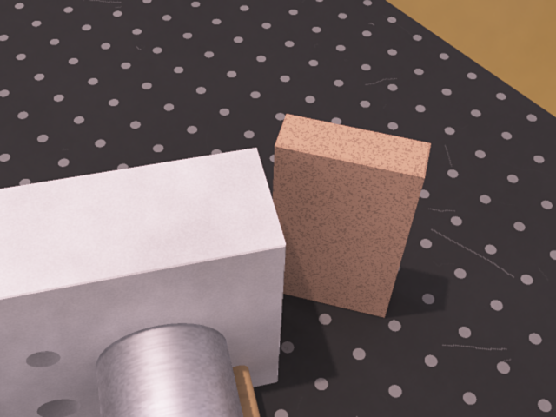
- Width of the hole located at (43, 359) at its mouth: 1.2 centimetres
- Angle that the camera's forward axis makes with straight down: 38 degrees
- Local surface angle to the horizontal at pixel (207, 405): 30 degrees
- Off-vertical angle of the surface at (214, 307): 0 degrees
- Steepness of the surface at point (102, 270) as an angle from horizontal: 0 degrees
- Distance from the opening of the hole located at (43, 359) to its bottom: 0.6 centimetres
